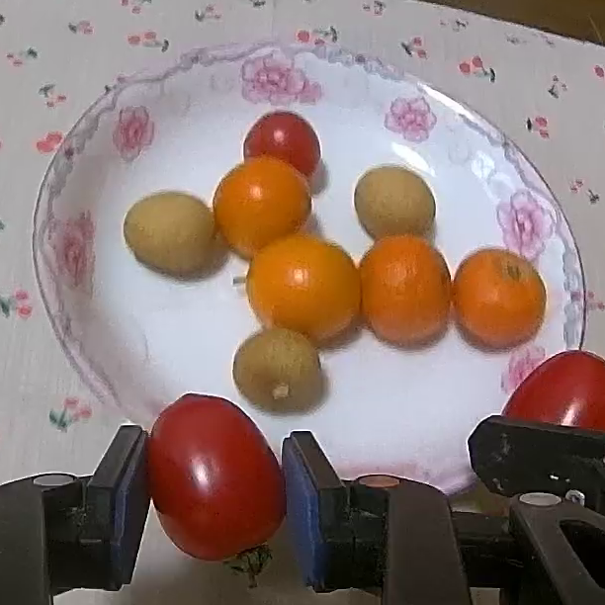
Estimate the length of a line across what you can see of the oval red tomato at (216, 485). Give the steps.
Physical size ≈ 3.4 cm
Edge pixels: (179, 400), (244, 549)
Apparent size = √((244 - 179)² + (549 - 400)²) = 163 px
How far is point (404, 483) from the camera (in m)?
0.108
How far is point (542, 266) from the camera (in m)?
0.246
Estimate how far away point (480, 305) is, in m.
0.225
